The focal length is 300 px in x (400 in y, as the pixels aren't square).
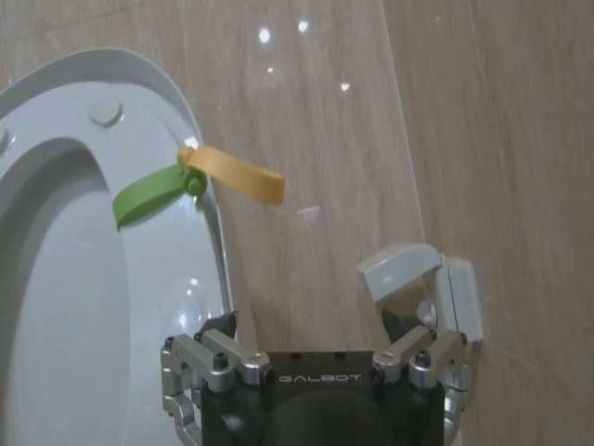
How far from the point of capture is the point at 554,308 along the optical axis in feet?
1.012

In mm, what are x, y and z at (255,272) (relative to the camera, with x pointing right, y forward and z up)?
(-86, 592, -68)

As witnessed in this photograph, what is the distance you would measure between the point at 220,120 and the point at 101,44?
293 mm

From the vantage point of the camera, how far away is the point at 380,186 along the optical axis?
1.983 ft

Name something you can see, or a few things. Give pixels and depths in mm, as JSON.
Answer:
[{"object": "small white wall fitting", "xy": [403, 268], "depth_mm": 462}]

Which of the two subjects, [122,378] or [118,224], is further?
[122,378]

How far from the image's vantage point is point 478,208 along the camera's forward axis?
41.4 cm

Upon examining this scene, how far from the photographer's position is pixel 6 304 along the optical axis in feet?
1.049

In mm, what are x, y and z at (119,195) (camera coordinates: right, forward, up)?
(-169, 279, 22)

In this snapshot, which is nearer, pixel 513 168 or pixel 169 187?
pixel 169 187

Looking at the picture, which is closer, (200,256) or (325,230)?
(200,256)

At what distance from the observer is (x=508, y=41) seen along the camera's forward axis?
0.322m

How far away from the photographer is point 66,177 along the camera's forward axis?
34.5 cm

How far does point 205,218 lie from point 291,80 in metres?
0.433

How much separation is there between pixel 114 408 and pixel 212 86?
0.485 meters

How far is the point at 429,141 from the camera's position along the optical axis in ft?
1.726

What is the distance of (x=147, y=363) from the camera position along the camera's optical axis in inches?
9.10

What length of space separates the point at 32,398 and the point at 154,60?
0.516 meters
